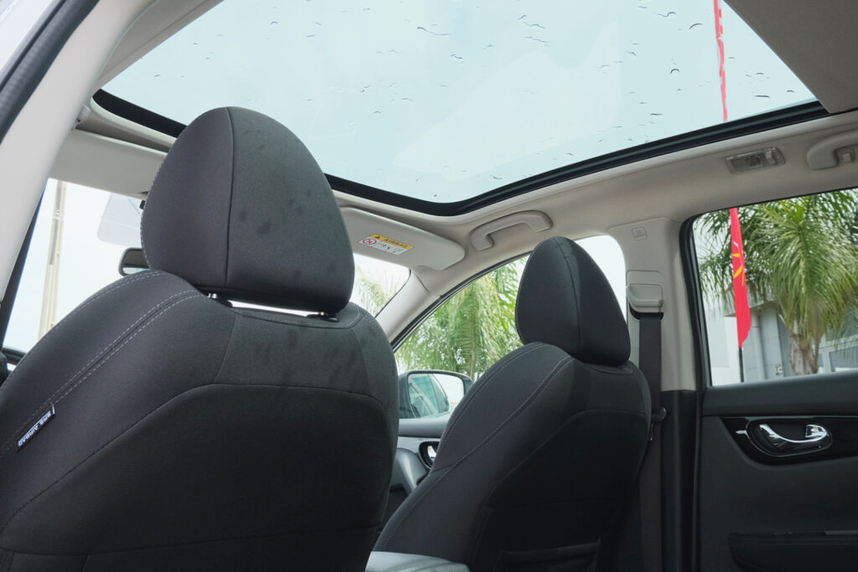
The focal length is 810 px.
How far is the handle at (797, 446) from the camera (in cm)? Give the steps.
Edge pixels: (755, 439), (832, 440)
Physical size ≈ 14.3 cm
Apparent size = √((832 − 755)² + (440 − 439)²) = 77 px
Distance from the camera = focal length × physical size ÷ apparent size = 810 × 14.3 ÷ 77 = 150.4 cm
